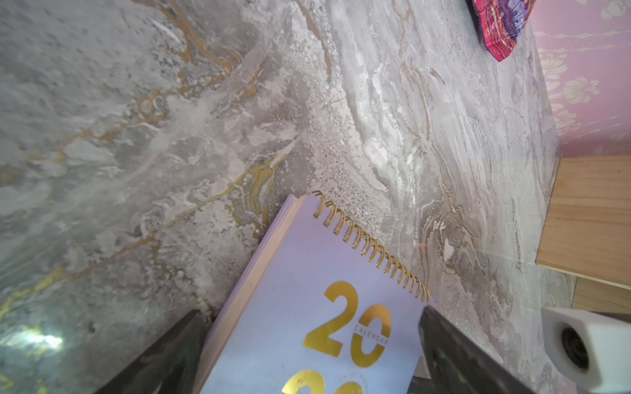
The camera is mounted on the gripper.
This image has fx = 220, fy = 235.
How far is the lilac calendar seen at 290,340 from where the picture was taken? -> 4.2 inches
Find the gripper displacement, left-right and up-down in the camera view, that aligns it with the lilac calendar seen at 290,340. -> Left: 0.4 inches / down: 0.7 inches
